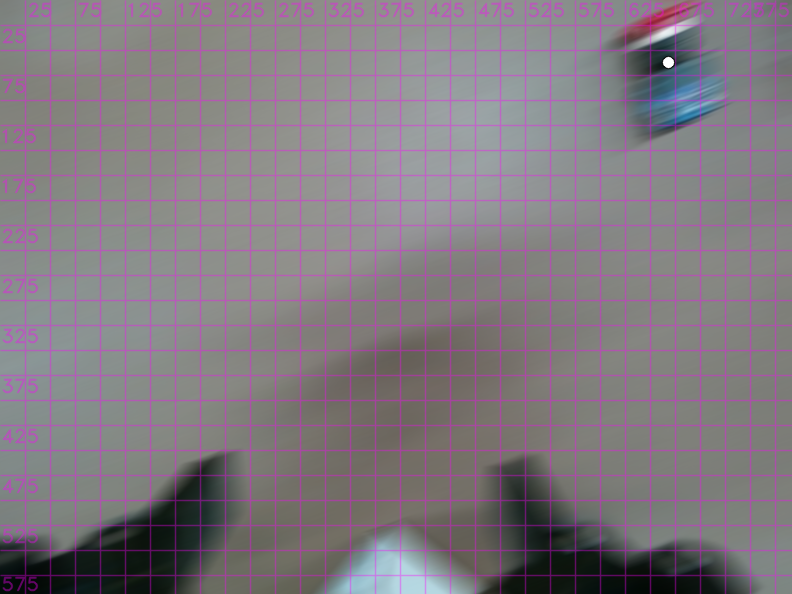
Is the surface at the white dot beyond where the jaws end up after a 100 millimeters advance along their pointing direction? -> Yes
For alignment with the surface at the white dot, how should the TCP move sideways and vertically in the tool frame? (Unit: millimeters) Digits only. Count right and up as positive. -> 205, 207
